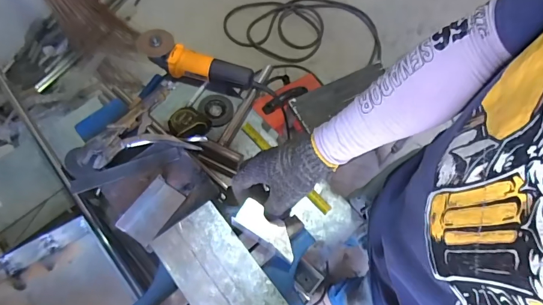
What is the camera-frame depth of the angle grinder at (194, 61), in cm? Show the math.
Opposite edges: (137, 38), (248, 88)
True size across the view ≈ 29.3 cm
Size in pixels = √((248 - 137)² + (88 - 38)²) = 122 px
Focal length ≈ 360 px
Depth = focal length × true size / size in pixels = 360 × 29.3 / 122 = 86.5 cm
